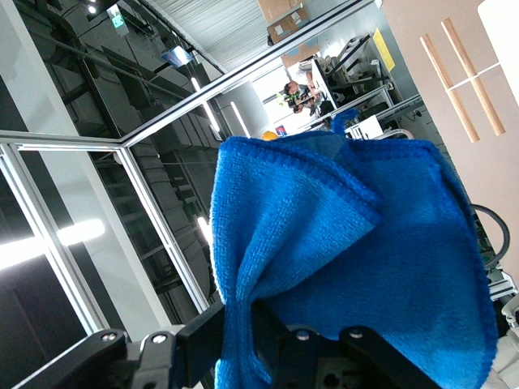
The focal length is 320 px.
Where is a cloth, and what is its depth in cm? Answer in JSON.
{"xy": [348, 267], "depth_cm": 13.6}
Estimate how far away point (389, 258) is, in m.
0.135
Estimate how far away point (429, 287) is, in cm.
13.2
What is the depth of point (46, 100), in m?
2.372
